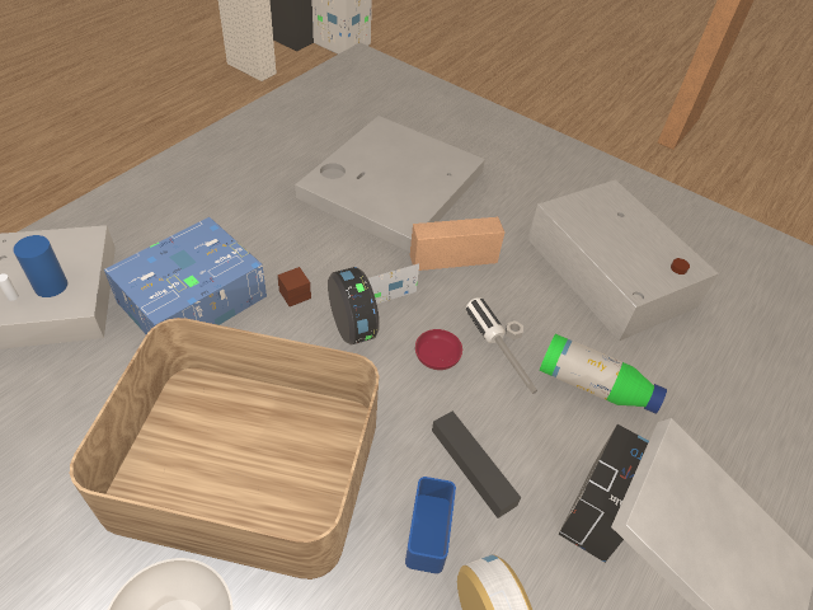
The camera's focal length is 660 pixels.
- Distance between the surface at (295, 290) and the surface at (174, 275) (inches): 5.4 inches
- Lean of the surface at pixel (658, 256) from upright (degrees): 90°
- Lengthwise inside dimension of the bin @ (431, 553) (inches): 2.8 inches
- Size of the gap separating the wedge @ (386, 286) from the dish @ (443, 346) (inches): 2.8 inches
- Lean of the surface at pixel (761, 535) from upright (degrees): 62°
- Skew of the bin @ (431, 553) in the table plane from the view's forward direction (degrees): 5°
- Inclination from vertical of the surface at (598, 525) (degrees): 0°
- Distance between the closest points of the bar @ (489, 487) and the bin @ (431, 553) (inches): 1.2 inches
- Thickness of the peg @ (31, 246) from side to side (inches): 1.4 inches
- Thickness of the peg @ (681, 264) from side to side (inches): 0.8 inches
